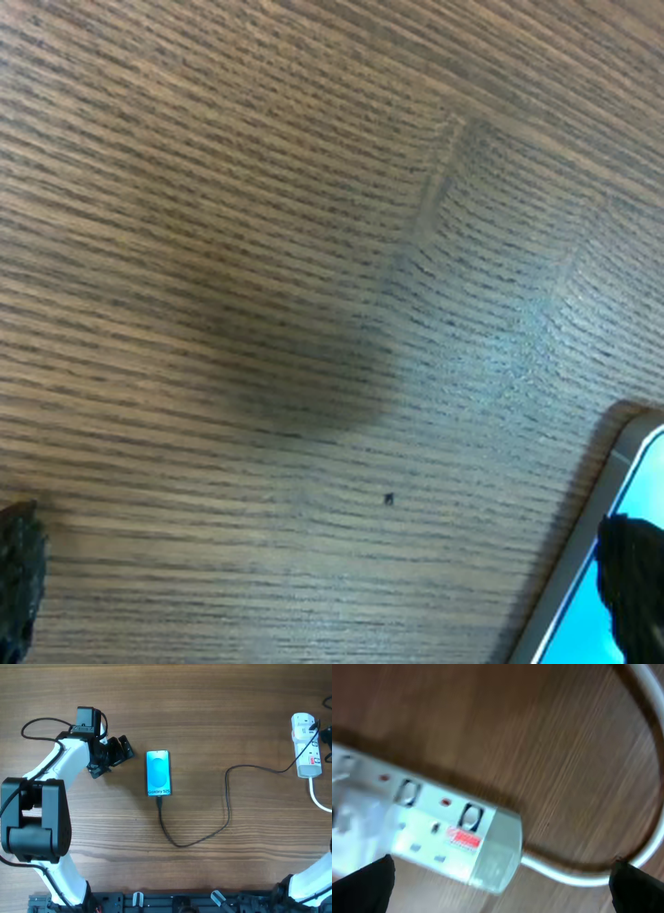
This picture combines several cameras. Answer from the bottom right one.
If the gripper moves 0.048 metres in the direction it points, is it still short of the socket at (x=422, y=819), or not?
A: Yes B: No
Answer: A
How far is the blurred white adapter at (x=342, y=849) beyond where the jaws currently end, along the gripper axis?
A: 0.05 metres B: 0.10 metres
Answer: A
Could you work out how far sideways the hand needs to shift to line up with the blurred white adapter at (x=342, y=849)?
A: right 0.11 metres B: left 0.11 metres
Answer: B
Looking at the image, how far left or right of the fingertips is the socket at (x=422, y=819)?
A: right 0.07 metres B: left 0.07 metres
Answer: B
